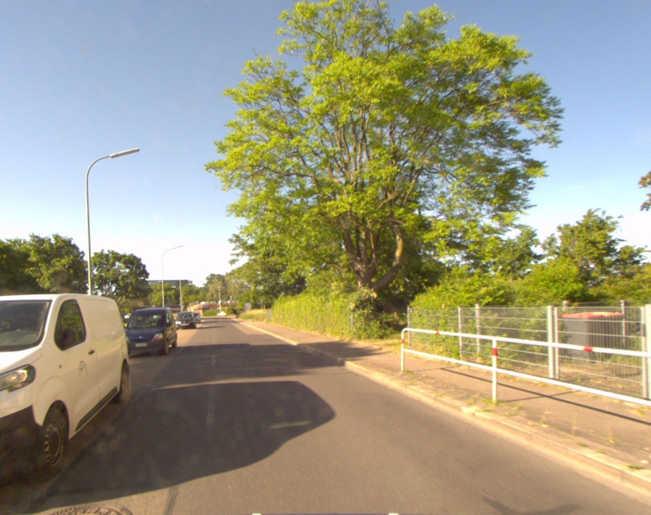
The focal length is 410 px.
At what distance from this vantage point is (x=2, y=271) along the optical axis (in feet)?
160

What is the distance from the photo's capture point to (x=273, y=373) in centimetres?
996

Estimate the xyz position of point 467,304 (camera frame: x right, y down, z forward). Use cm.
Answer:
(322, 117, 1019)

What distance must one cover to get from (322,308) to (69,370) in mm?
17217

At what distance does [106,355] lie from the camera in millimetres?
5505

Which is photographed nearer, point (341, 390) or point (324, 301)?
point (341, 390)

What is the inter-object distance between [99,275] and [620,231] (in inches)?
2921

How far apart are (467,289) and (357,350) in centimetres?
528

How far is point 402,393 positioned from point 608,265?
43360 mm

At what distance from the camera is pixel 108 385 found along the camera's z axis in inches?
215

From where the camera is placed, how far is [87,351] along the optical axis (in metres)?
4.75

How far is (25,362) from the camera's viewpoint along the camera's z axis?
129 inches

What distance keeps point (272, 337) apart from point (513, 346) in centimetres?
1553

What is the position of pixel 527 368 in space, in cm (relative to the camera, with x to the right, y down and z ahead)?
(430, 247, 947)

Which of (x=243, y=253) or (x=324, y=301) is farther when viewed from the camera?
(x=243, y=253)

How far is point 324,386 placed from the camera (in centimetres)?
857

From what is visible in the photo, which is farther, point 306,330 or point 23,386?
point 306,330

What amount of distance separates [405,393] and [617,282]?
1605 inches

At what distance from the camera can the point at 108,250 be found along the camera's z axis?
72.1 m

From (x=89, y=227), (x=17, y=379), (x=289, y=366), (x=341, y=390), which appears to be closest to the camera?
(x=17, y=379)

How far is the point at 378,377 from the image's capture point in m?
9.28

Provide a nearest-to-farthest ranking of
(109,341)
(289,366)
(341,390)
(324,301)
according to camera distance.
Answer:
(109,341) → (341,390) → (289,366) → (324,301)

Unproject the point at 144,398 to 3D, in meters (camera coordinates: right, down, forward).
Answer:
(-3.56, 2.73, 7.20)
